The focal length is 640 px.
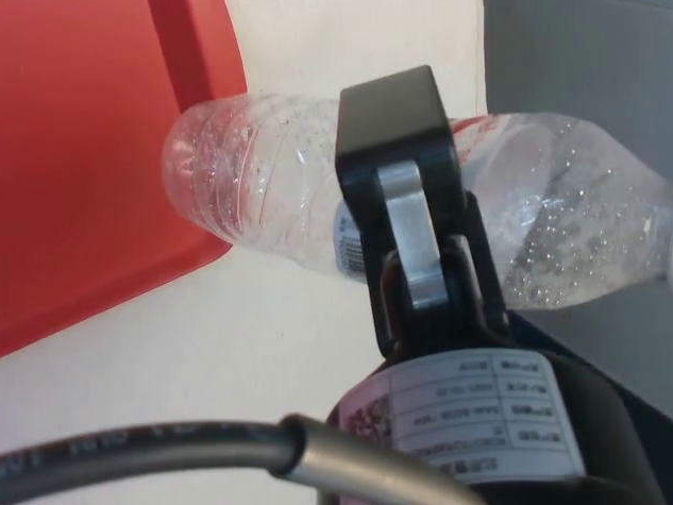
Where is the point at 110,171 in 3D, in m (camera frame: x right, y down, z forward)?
(-0.137, -0.049, 0.395)

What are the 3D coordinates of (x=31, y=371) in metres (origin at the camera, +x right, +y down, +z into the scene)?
(-0.200, 0.078, 0.427)

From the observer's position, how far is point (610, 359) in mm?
1385

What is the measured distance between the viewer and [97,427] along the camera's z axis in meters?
0.48

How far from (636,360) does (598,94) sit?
0.56m

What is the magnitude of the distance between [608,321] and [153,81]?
3.919 feet

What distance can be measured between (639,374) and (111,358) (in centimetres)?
118.6

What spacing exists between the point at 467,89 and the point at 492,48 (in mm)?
807

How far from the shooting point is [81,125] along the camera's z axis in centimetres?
37.5

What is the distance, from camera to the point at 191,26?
0.36 m

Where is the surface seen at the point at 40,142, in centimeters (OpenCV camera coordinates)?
(-16.6, -6.1, 36.7)

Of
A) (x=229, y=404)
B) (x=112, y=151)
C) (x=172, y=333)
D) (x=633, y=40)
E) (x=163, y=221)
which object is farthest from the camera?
(x=633, y=40)

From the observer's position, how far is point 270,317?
0.52 meters

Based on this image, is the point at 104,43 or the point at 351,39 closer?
the point at 104,43

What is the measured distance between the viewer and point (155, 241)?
0.43m

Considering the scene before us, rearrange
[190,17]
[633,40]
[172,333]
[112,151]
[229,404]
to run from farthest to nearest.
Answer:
[633,40] > [229,404] > [172,333] > [112,151] > [190,17]

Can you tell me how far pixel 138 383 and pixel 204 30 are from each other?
0.852 ft

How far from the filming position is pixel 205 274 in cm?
46.9

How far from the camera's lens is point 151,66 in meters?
0.38

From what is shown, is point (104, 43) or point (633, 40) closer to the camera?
point (104, 43)

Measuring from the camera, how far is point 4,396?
0.42m

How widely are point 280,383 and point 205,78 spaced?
283mm

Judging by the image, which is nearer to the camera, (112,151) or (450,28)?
(112,151)
